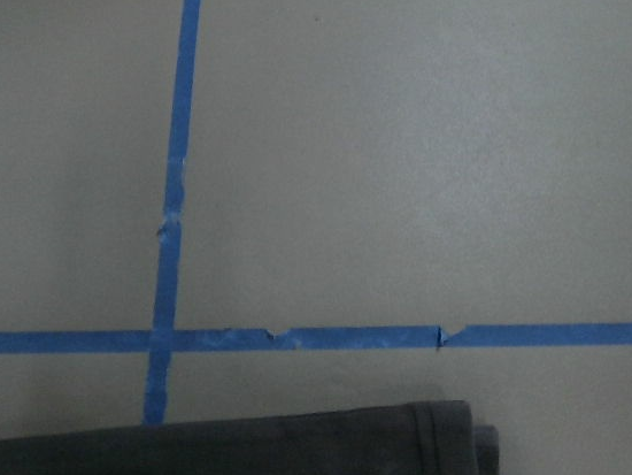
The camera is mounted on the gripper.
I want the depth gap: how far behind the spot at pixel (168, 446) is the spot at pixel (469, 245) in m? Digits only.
0.034

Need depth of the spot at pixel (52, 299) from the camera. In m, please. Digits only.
0.251

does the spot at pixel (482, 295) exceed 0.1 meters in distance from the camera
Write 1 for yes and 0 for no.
1

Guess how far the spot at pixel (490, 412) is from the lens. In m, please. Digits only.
0.224

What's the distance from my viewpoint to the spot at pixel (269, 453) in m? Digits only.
0.217

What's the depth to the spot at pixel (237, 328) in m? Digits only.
0.242

